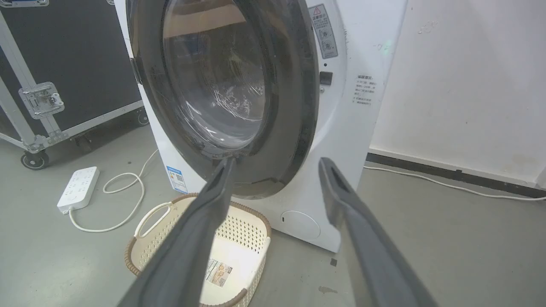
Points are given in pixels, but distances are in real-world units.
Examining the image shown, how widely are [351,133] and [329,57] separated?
0.450ft

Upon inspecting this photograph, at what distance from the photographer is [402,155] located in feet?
2.852

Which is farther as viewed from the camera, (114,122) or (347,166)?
(114,122)

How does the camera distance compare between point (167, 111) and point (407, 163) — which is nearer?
point (167, 111)

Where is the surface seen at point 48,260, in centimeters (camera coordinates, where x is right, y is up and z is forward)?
(-65.8, -31.8, 57.1)

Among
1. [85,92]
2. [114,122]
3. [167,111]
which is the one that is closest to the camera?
[167,111]

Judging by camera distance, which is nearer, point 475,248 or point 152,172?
point 475,248

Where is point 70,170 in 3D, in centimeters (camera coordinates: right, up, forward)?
(-94.1, -8.7, 93.8)

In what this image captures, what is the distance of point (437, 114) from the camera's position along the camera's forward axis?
29.34 inches

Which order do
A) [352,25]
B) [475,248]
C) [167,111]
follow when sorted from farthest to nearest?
[475,248]
[167,111]
[352,25]

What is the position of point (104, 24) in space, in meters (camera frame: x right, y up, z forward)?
(-0.789, 0.604, 0.939)

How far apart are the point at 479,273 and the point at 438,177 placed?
0.400 m

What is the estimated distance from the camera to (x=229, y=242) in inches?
24.06

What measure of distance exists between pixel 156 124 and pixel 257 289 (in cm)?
53.5

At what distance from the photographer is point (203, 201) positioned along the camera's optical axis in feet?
0.260

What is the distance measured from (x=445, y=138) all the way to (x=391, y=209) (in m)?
0.352

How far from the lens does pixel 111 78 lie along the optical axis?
40.71 inches

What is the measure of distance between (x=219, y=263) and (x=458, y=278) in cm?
63.8

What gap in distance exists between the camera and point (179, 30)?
0.433 meters

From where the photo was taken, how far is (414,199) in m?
0.756

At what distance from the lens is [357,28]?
29.6 centimetres

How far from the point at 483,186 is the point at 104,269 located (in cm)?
133.2

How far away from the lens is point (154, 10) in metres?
0.411
